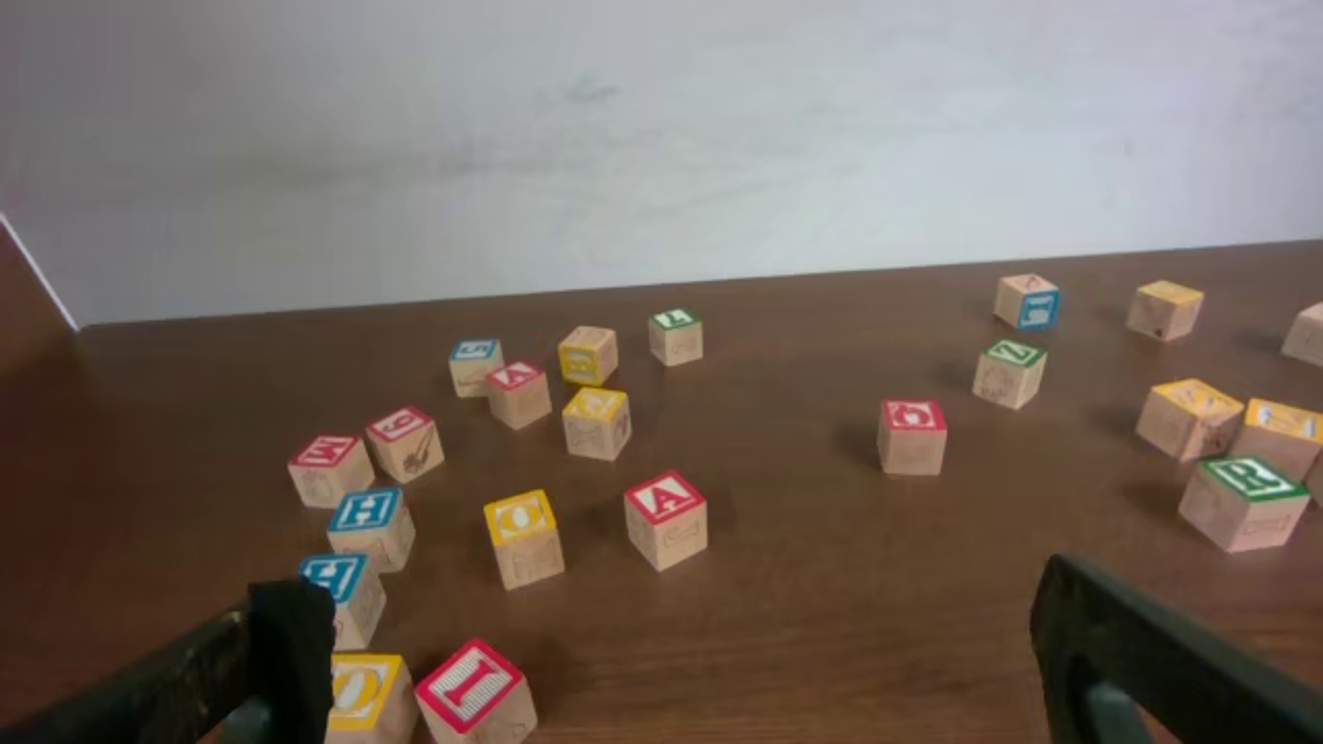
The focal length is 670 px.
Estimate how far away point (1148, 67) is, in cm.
54.6
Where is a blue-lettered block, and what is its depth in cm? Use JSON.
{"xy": [368, 528], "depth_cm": 32.7}
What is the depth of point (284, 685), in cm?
8.3
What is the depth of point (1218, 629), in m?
0.276
